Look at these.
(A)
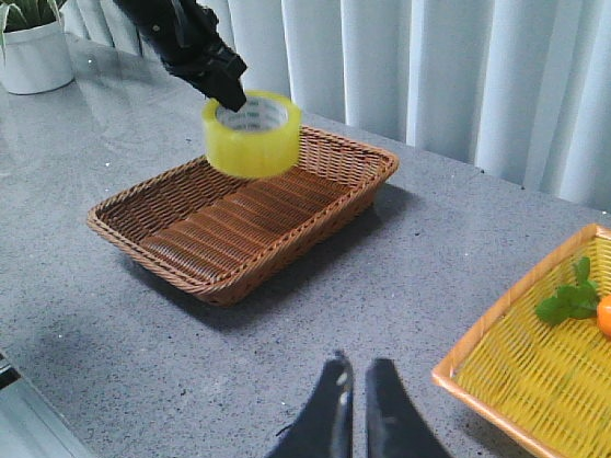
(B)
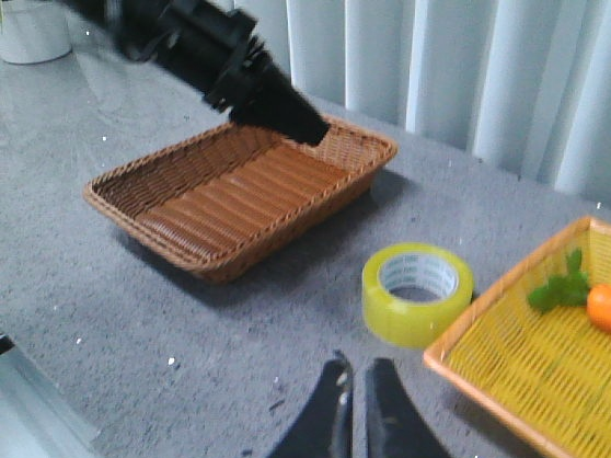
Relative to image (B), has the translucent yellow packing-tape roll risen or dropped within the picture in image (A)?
Risen
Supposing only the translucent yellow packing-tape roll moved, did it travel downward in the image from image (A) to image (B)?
Yes
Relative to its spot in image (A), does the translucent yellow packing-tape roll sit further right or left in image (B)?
Right
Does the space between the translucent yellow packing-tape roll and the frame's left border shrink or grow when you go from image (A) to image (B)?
Grow
